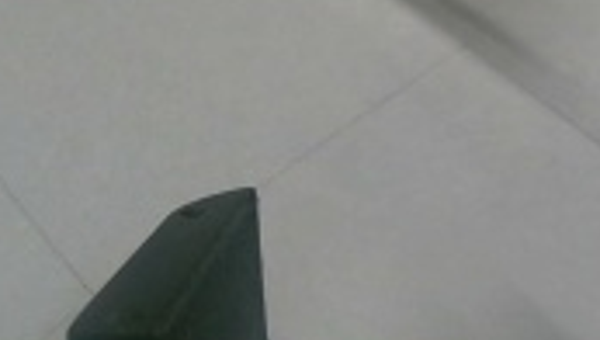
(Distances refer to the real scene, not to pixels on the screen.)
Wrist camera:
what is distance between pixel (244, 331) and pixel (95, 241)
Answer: 0.069 m
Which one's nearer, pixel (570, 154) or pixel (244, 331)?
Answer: pixel (244, 331)
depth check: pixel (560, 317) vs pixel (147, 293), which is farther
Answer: pixel (560, 317)
